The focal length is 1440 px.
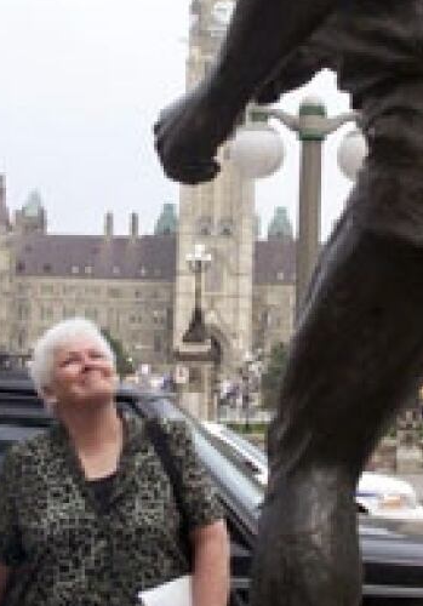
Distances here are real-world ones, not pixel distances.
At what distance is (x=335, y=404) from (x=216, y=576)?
2.51ft

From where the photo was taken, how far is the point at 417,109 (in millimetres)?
2609

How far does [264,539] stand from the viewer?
270 cm

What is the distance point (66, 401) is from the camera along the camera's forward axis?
11.0ft

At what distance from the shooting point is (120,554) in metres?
3.25

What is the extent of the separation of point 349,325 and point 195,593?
2.92 ft

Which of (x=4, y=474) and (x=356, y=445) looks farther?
(x=4, y=474)

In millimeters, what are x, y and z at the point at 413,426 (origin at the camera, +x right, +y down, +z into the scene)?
(4571, 2778, 32540)

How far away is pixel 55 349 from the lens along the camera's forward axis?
3408mm

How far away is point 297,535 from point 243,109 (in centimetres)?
79

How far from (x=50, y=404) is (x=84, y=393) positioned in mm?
167

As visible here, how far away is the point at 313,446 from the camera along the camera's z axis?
108 inches

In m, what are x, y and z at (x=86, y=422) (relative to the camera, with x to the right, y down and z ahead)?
(-0.29, 0.27, 3.37)

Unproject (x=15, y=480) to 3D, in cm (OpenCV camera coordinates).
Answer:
(-44, 40, 335)

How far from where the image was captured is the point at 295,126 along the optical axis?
9.41 meters

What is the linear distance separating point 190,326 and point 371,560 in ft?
81.9

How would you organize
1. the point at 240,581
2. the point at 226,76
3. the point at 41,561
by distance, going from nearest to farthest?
1. the point at 226,76
2. the point at 41,561
3. the point at 240,581

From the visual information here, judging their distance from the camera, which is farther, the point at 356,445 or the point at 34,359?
the point at 34,359

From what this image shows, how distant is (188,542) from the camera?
3.38 metres

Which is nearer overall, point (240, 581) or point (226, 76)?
point (226, 76)

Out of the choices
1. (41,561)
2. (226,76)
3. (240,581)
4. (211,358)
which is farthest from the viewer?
(211,358)

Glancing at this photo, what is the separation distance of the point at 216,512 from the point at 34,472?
1.44 ft

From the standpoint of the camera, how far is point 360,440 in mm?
2764
